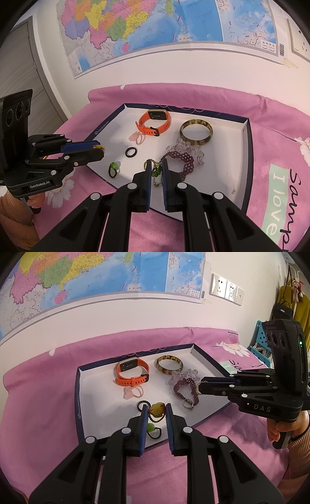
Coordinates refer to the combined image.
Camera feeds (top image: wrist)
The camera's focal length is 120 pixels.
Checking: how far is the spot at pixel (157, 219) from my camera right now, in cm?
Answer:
12.3cm
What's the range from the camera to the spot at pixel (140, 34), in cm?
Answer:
24.0cm
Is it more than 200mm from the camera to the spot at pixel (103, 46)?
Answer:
Yes
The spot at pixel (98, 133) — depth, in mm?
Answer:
255mm
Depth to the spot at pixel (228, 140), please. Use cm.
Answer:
18.0cm
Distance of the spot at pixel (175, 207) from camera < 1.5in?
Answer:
No
